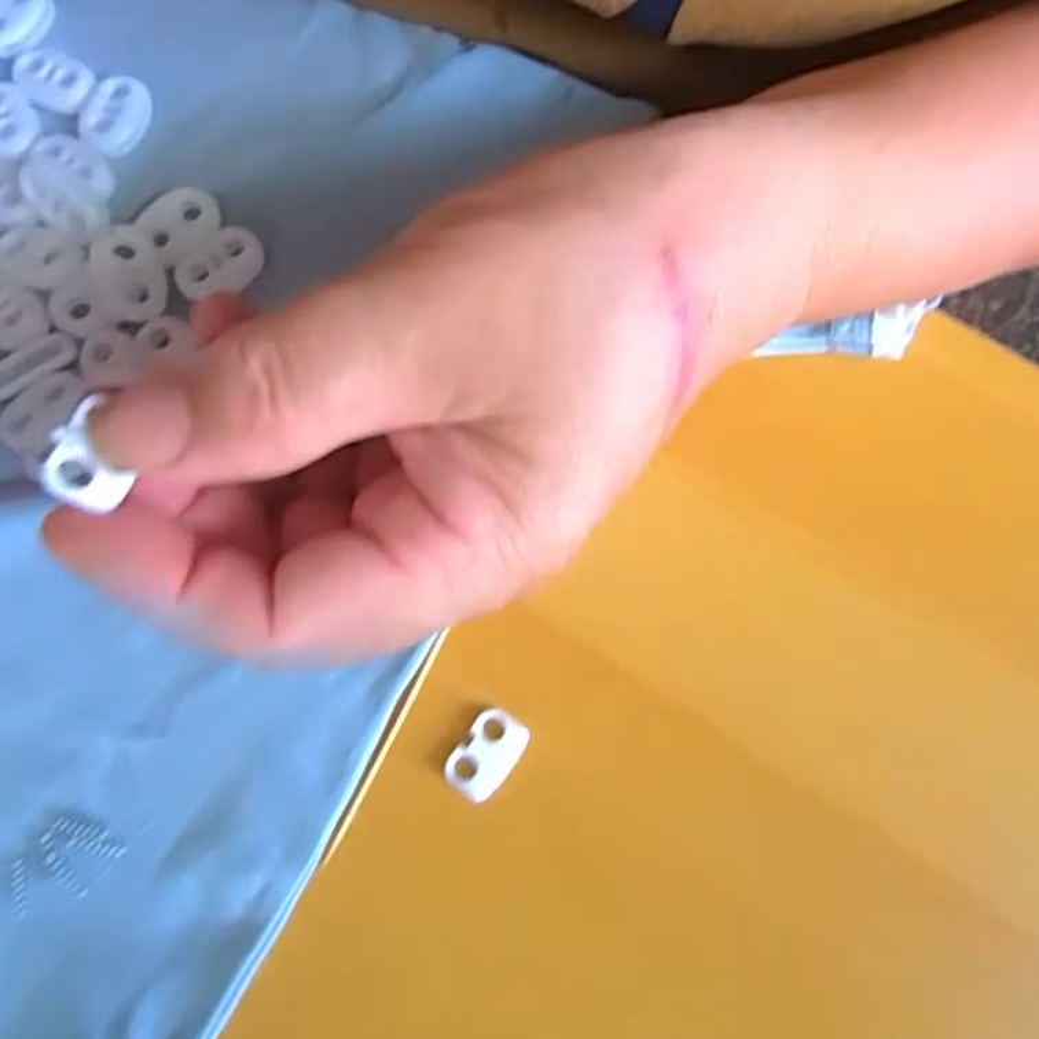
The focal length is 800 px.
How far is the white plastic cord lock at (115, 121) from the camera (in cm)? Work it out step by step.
Opposite edges: (139, 81), (94, 148)
Actual size ≈ 2.1 cm
Apparent size = √((139 - 94)² + (148 - 81)²) = 81 px
Distance from the camera = focal length · actual size / apparent size = 800 · 2.1 / 81 = 20.7 cm
